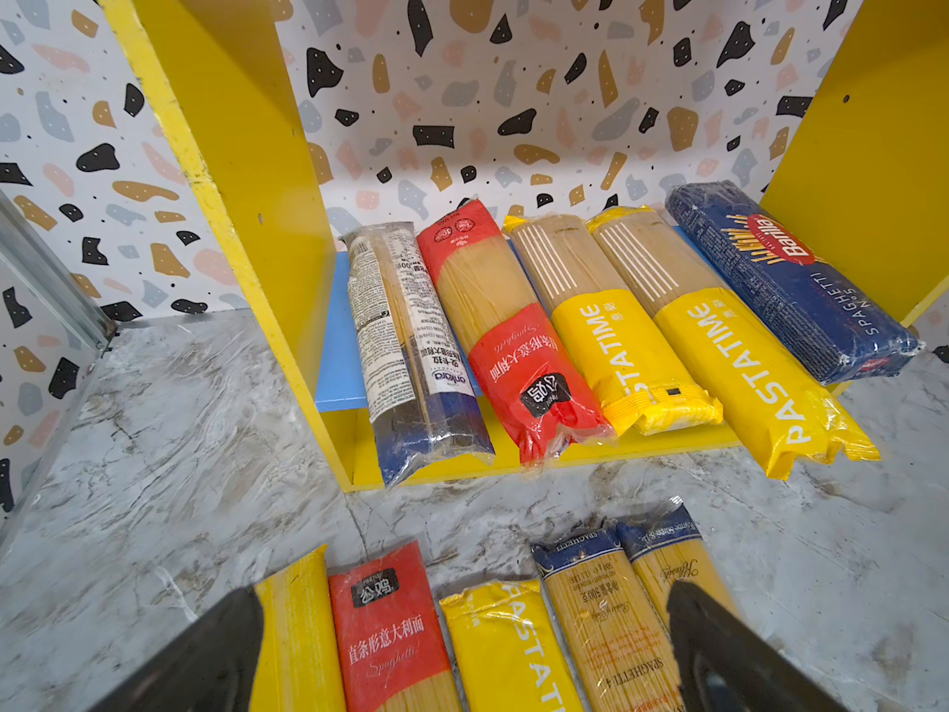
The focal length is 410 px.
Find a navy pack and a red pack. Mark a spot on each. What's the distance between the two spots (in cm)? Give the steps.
Navy pack: at (839, 333), depth ≈ 31.0 cm
Red pack: at (392, 650), depth ≈ 31.6 cm
Offset across the image ≈ 41.2 cm
Depth offset = 31.6 − 31.0 = 0.6 cm
Distance = √(offset across the image² + depth offset²) = √(41.2² + 0.6²) = 41.2 cm
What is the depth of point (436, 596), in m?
0.370
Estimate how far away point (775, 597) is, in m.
0.366
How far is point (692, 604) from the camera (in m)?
0.084
